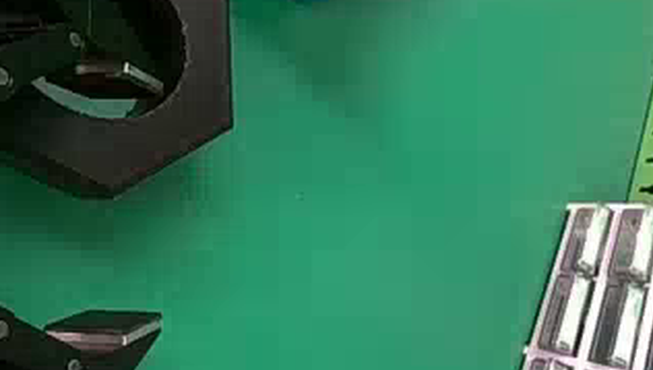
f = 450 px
<question>Distance of point (x=172, y=309) relative to the nut @ (x=203, y=67)? Round it.</question>
<answer>Roughly 11 centimeters.</answer>
<question>Does the camera see the nut @ (x=203, y=67) from a shorter distance than point (x=587, y=271)? Write 1 for yes and 0 for no.</question>
<answer>1</answer>
<question>What distance separates point (x=492, y=69) from the camera? Round it.</question>
<answer>That's 36 centimeters.</answer>
<question>How far away from the viewer does point (x=575, y=133) sit? Round it.</question>
<answer>The camera is 47 centimeters from point (x=575, y=133).</answer>
<question>Along the viewing direction, how far away is point (x=131, y=180)? Round it.</question>
<answer>The depth is 14 centimeters.</answer>
